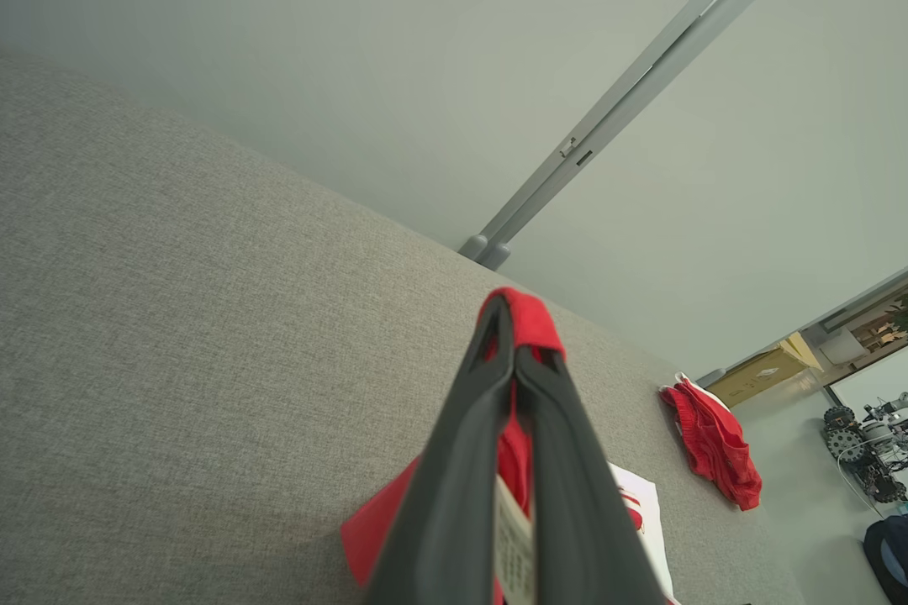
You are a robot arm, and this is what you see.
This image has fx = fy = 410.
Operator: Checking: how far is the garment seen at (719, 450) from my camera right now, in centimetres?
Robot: 49 centimetres.
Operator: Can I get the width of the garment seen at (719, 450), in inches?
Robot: 3 inches.
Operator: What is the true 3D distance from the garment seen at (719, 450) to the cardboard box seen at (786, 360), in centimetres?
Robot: 105 centimetres.
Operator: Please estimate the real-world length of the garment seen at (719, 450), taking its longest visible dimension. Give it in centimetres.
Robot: 18 centimetres.
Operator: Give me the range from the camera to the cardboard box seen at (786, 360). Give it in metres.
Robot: 1.31 metres.
